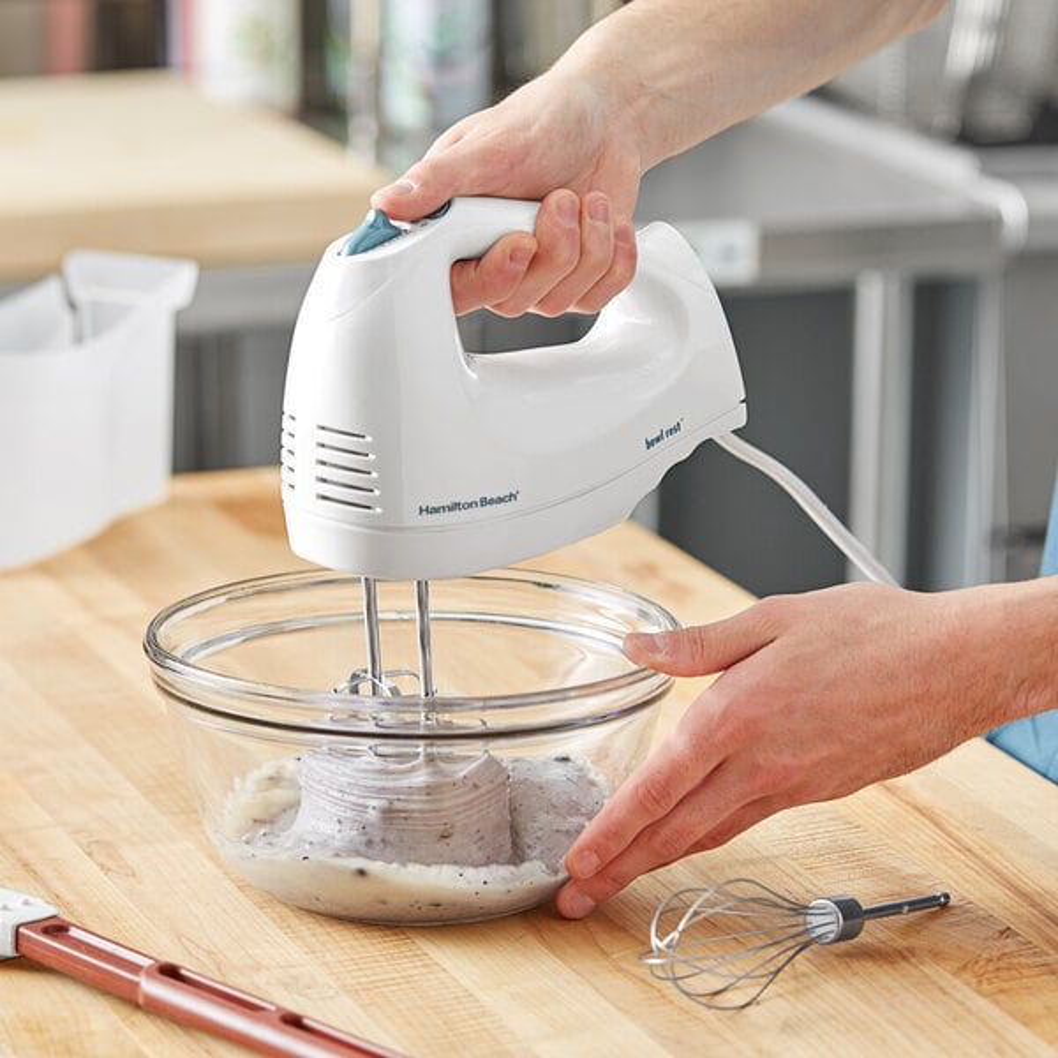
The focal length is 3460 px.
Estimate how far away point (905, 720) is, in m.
1.44
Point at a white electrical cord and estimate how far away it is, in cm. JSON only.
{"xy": [808, 505], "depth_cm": 165.1}
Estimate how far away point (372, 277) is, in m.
1.42
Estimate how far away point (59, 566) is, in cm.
197.7
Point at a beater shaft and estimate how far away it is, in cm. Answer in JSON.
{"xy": [372, 633], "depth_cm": 150.1}
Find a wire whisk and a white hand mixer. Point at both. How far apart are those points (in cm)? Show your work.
Wire whisk: pixel (750, 935), depth ≈ 145.7 cm
White hand mixer: pixel (478, 448), depth ≈ 145.3 cm
Offset in the image plane ≈ 23.4 cm
Depth offset = 145.7 − 145.3 = 0.4 cm
Straight-line distance = √(offset in the image plane² + depth offset²) = √(23.4² + 0.4²) = 23.4 cm
